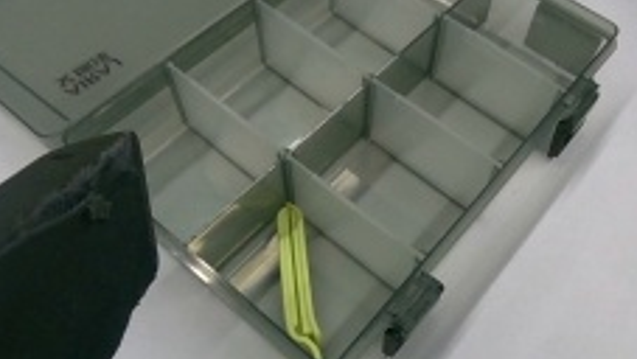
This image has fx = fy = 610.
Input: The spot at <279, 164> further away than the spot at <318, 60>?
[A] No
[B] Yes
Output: [A]
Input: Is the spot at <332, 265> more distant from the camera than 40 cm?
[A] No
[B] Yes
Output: [A]
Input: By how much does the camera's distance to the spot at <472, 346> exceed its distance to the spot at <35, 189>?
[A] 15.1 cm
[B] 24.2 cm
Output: [A]
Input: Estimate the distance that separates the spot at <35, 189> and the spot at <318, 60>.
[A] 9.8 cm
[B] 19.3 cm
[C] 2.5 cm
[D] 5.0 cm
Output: [B]
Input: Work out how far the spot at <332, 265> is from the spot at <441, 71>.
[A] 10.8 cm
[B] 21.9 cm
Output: [A]
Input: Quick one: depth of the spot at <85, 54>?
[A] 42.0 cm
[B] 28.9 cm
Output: [B]
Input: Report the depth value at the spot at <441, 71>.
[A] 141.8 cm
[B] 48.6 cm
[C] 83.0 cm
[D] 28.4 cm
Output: [D]
